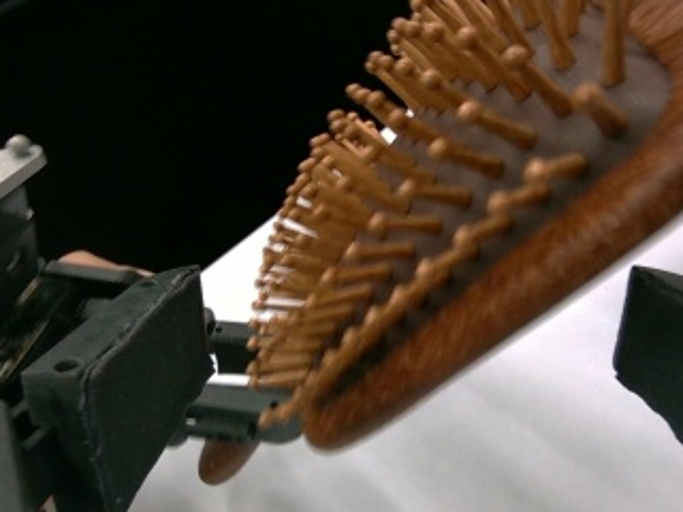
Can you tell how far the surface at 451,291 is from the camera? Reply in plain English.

Measured from the camera, the surface at 451,291 is 3.3 inches away.

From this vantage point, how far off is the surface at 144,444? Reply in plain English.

The range from the camera to the surface at 144,444 is 2.9 inches.

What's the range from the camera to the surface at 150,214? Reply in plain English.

Seen from the camera, the surface at 150,214 lies at a depth of 45.9 inches.

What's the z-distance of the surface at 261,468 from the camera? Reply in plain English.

The camera's distance to the surface at 261,468 comes out to 9.8 inches.

